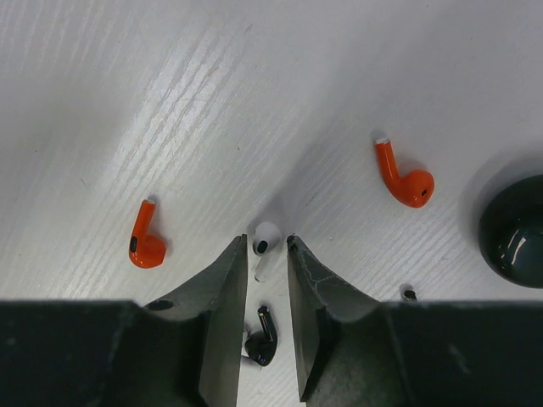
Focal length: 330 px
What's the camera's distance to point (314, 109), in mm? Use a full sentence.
Point (314, 109) is at a depth of 132 mm.

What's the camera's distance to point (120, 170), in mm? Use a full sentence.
Point (120, 170) is at a depth of 147 mm.

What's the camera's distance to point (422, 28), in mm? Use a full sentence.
Point (422, 28) is at a depth of 119 mm.

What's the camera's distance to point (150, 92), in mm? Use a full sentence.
Point (150, 92) is at a depth of 134 mm.

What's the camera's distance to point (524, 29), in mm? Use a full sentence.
Point (524, 29) is at a depth of 118 mm.

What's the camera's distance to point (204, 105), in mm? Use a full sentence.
Point (204, 105) is at a depth of 134 mm.

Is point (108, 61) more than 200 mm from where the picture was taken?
no

